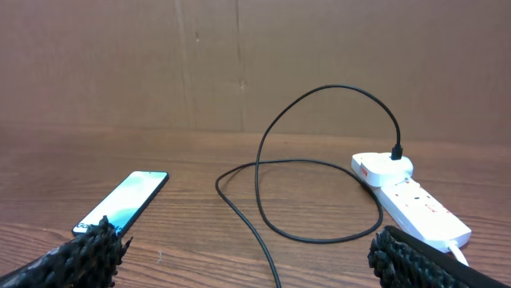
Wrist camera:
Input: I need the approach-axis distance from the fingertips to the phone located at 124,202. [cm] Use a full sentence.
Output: Along the gripper's pointing direction, the phone located at 124,202 lies ahead of the fingertips by 25.5 centimeters.
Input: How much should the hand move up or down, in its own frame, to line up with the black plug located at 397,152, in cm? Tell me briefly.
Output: Go 9.8 centimeters down.
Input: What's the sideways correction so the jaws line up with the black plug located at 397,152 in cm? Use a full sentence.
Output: The left/right gap between the gripper fingers and the black plug located at 397,152 measures 20.9 centimeters to the right.
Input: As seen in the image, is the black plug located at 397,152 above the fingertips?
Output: Yes.
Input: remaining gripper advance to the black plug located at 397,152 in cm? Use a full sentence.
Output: Measured along the approach axis, the fingertips are short of the black plug located at 397,152 by 26.7 centimeters.
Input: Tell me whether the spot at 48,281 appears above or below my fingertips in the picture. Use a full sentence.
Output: The spot at 48,281 appears below the fingertips in the picture.
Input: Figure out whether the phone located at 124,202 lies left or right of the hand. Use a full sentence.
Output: To grasp the phone located at 124,202, the jaws have to slide left.
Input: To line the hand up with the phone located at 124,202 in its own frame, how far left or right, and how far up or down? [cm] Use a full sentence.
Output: It's 20.3 centimeters to the left and 18.1 centimeters down in the gripper's frame.
